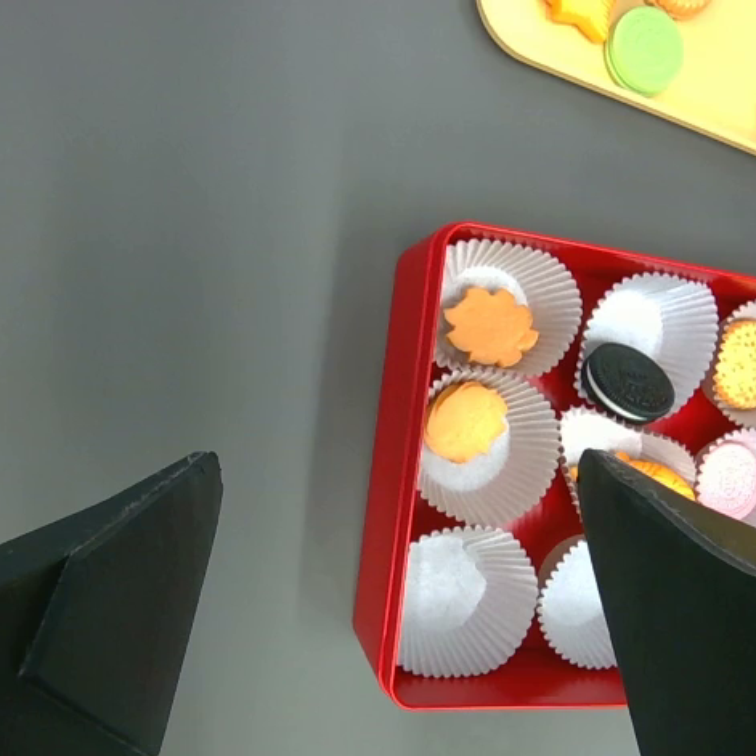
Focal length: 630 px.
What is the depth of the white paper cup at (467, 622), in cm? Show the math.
True span ≈ 7.0 cm
Endpoints: (463, 676), (476, 527)
Span in the image = √((476 − 463)² + (676 − 527)²) = 150 px
Distance = focal length × true span ÷ span in the image = 630 × 7.0 ÷ 150 = 29.4 cm
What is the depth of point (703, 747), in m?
0.087
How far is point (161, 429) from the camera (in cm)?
27.9
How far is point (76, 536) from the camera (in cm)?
9.3
